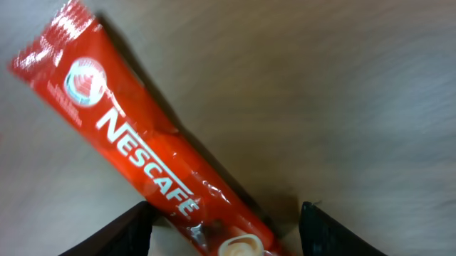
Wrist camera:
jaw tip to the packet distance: 3.0 inches
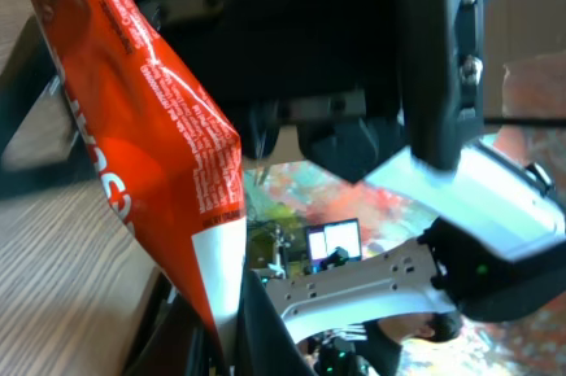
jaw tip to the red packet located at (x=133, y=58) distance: 2.2 inches
